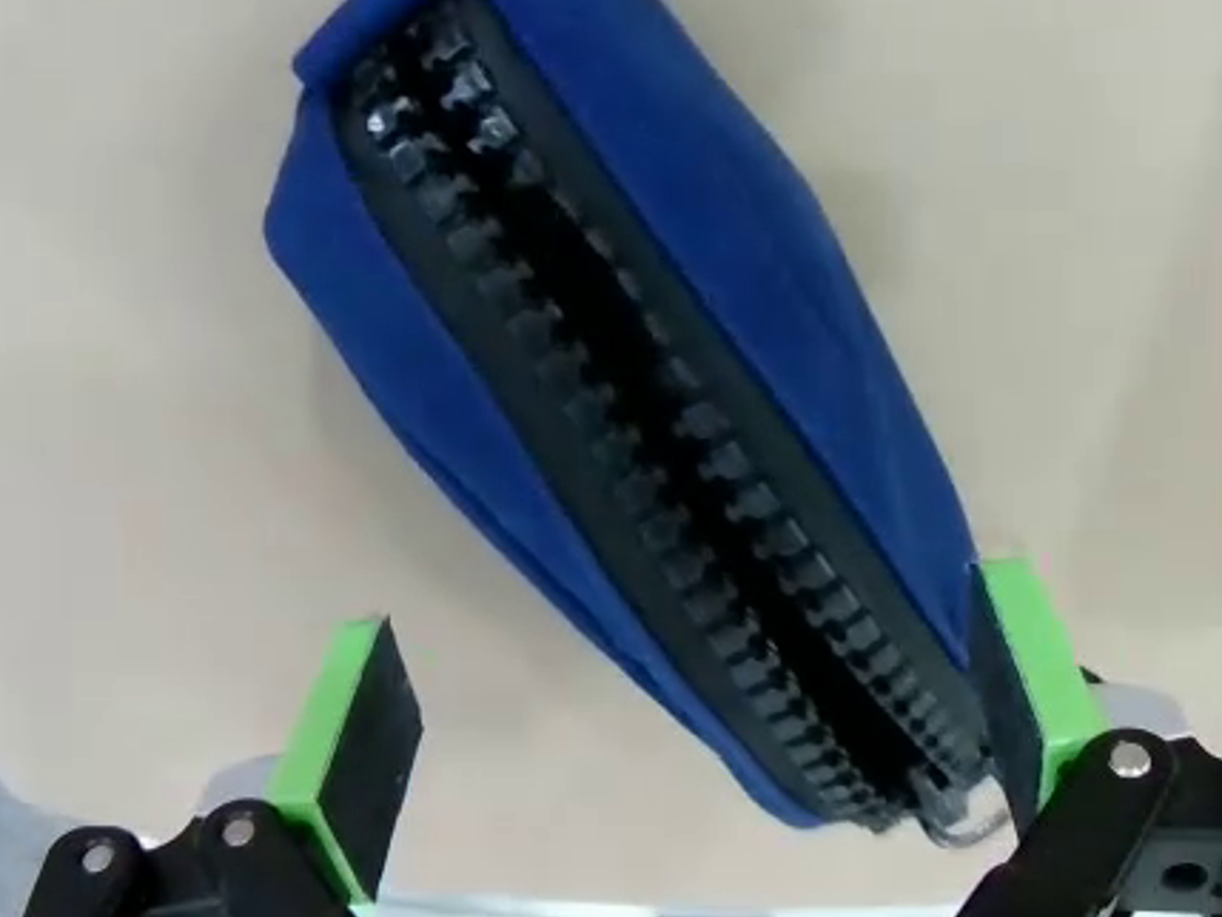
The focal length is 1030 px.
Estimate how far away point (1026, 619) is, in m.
0.119
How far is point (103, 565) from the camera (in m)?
0.270
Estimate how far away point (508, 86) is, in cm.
15.0
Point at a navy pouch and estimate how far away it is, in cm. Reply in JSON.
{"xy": [571, 271], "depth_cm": 15.6}
